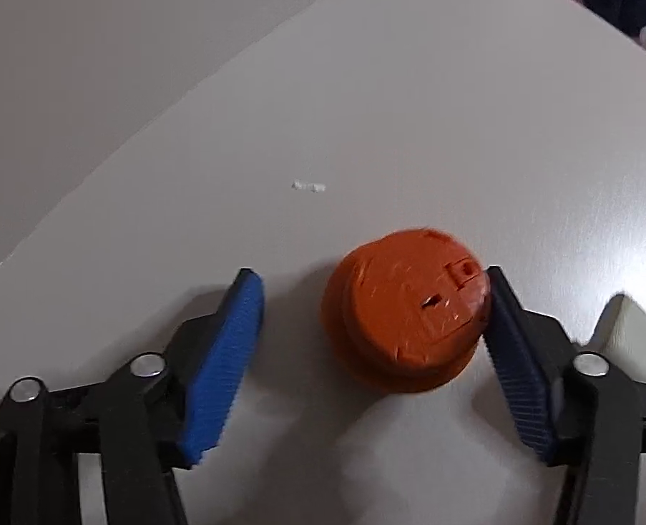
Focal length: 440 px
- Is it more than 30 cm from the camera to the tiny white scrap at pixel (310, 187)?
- No
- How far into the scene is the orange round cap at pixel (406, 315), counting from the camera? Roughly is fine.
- Approximately 10 cm
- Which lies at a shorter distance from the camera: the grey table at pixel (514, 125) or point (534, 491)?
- Point (534, 491)
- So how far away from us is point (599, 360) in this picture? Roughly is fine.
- Approximately 8 cm
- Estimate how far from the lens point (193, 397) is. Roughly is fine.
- Approximately 8 cm
